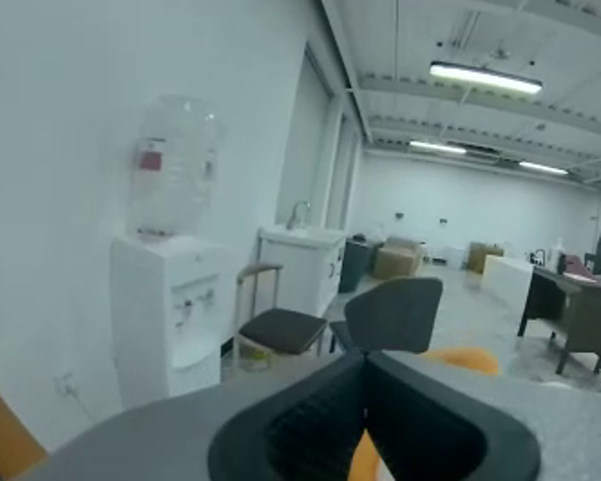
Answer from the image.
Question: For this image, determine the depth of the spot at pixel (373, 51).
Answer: 2551 millimeters

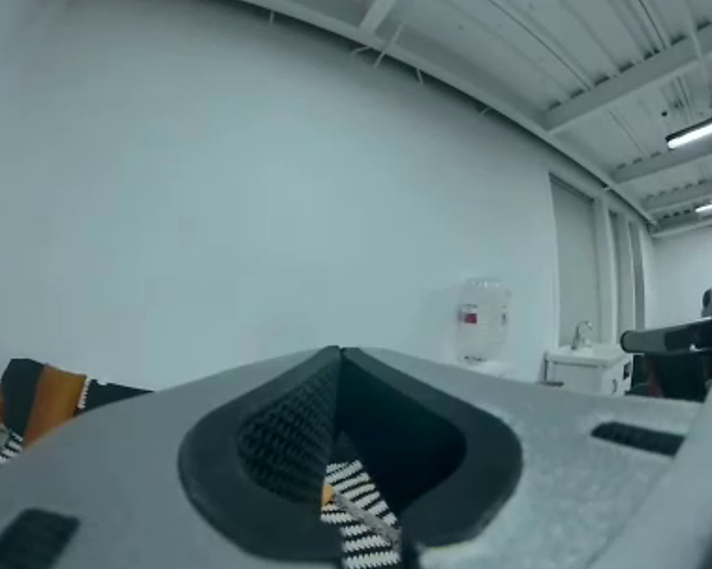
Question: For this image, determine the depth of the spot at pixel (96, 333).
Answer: 910 millimeters

